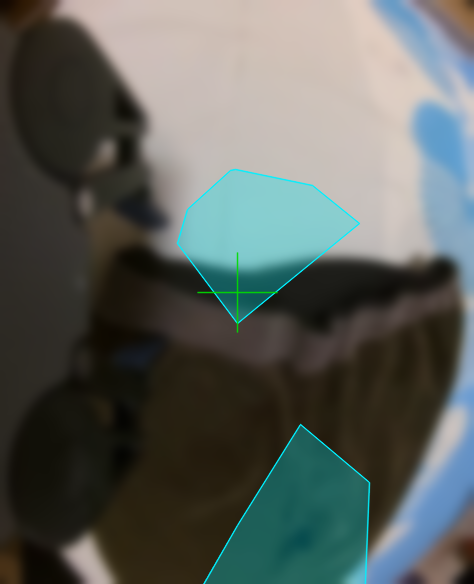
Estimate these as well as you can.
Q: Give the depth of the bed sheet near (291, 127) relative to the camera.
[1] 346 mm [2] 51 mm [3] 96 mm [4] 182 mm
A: 4
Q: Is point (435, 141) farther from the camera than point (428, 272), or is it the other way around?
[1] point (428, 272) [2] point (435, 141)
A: 2
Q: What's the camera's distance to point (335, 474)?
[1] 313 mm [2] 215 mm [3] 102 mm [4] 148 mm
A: 2
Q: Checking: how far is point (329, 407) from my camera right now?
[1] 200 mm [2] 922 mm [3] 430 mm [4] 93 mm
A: 1
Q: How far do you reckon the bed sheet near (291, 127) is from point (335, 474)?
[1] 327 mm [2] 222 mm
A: 1
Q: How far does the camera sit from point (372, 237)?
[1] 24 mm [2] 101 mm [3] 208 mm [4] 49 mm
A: 3
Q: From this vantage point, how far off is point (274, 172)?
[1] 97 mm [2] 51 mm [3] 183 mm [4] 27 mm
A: 3
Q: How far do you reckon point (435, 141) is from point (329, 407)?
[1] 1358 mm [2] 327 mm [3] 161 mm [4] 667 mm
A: 2
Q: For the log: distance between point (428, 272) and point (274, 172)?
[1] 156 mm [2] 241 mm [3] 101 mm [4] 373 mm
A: 1
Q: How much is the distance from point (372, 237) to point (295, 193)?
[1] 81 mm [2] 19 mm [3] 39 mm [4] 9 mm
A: 1
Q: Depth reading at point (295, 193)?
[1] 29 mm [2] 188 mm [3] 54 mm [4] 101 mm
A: 2
